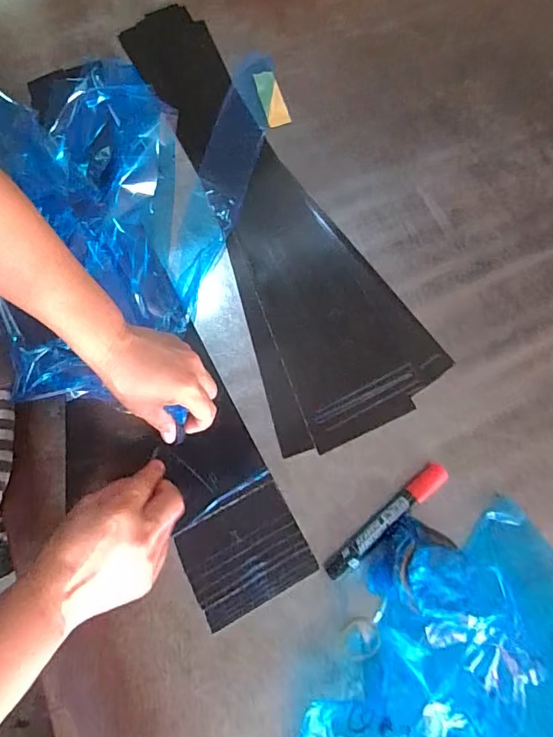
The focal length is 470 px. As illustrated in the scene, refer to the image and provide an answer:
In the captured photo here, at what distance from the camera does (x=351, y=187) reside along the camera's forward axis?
539mm

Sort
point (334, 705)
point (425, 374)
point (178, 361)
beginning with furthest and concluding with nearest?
1. point (425, 374)
2. point (334, 705)
3. point (178, 361)

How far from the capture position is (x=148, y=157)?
0.501m

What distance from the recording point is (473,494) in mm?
518

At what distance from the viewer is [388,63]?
0.571m

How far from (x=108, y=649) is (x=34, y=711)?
0.971 metres

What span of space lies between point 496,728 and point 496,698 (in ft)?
0.069

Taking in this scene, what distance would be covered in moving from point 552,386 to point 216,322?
33.1 centimetres

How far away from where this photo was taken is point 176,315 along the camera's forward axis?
472 millimetres

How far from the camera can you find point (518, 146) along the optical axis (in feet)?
1.879

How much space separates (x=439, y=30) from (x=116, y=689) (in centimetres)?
79.6

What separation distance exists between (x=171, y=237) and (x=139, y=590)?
318mm

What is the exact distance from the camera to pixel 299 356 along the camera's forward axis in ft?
1.675

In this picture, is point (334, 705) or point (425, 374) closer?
point (334, 705)

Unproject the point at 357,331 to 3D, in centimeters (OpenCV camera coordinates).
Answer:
(7.7, -5.0, 52.0)

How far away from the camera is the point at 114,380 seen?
1.306ft

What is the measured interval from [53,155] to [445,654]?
58.4 cm

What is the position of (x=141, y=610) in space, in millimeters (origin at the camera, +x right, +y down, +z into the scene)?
(-125, 196, 460)

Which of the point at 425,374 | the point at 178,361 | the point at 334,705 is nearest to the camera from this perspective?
the point at 178,361

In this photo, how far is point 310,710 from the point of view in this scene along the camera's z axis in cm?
46.1

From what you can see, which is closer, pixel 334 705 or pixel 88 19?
pixel 334 705

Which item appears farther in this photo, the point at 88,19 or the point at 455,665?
the point at 88,19

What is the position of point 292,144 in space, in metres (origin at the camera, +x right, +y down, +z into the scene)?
(0.018, -0.277, 0.540)
